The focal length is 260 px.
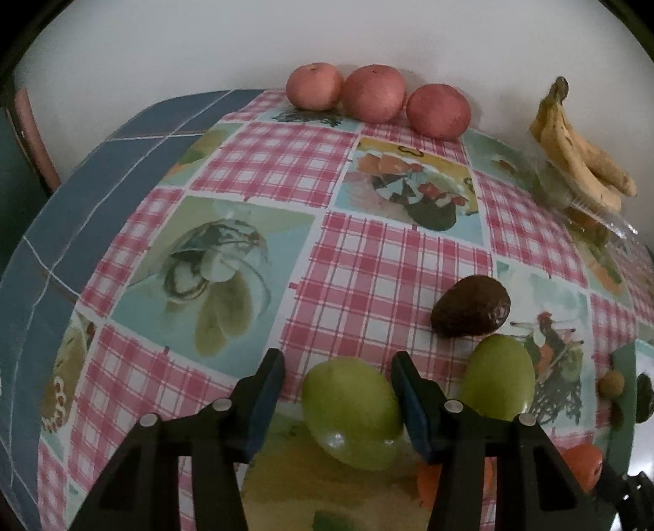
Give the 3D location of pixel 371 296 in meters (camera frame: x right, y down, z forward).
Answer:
(0.025, 0.017, 0.147)

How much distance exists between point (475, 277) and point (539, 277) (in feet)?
0.305

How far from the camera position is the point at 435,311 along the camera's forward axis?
0.131 metres

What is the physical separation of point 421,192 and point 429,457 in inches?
7.37

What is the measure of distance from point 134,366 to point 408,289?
17.3 centimetres

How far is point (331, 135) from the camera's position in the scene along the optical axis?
24.1cm

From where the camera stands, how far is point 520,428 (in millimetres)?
52

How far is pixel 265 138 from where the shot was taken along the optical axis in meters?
0.238

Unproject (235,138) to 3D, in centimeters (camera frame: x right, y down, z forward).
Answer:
(-9.7, -13.6, 24.1)

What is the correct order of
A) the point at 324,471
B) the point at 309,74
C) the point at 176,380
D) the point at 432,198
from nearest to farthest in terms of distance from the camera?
the point at 324,471
the point at 176,380
the point at 432,198
the point at 309,74

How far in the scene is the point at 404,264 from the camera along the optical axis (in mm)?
158

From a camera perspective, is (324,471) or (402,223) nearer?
(324,471)

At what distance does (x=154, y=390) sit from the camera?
0.109 meters

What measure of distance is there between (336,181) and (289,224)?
0.183 ft

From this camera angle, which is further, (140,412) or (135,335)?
(135,335)

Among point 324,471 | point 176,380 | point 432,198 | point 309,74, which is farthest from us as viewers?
point 309,74

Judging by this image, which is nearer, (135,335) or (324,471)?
(324,471)

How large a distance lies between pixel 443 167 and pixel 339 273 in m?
0.162

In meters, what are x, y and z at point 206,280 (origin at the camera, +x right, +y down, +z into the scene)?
(-0.075, 0.008, 0.149)

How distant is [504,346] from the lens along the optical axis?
9.8 centimetres

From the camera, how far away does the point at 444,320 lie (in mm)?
124

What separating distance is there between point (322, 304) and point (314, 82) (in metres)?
0.264

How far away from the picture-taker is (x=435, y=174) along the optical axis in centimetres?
21.3
